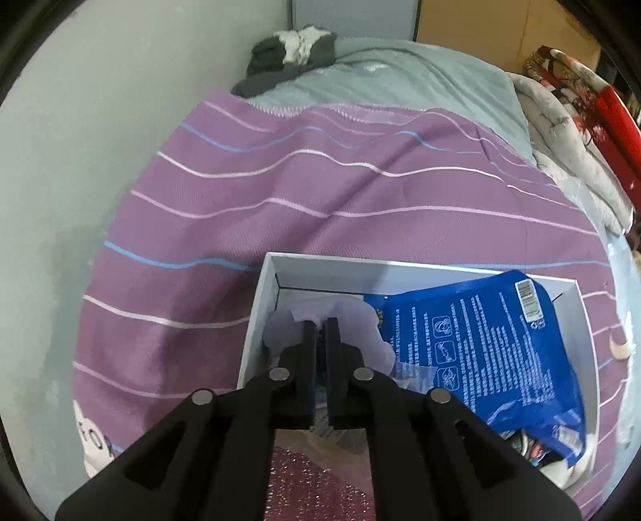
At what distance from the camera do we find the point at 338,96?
0.967 feet

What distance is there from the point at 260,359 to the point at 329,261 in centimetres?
6.0

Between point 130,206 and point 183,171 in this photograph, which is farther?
point 183,171

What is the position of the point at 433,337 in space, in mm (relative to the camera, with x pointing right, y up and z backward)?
(63, -40, -119)

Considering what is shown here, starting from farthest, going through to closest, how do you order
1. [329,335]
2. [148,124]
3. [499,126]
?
1. [499,126]
2. [148,124]
3. [329,335]

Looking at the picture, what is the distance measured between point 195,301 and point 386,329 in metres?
0.106

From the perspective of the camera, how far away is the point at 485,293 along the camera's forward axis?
0.121 meters

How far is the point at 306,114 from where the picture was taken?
20.4 centimetres

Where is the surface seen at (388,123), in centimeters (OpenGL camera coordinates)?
(6.7, 13.2, -19.7)

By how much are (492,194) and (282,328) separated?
20.0cm

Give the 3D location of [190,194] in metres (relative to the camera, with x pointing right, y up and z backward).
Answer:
(-0.092, 0.051, -0.156)

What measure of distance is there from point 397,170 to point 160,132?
0.372 metres

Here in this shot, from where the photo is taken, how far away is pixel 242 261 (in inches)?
5.08

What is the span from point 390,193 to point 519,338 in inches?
5.21

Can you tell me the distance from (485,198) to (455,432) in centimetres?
18.7

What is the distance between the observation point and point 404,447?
46mm

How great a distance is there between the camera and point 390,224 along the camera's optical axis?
16.1cm

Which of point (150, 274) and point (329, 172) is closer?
point (150, 274)

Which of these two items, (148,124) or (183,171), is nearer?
(183,171)

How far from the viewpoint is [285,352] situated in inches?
3.71

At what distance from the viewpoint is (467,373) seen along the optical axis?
3.85 inches

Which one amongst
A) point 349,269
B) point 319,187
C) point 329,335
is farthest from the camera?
point 319,187

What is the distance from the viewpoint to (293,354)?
3.65 inches
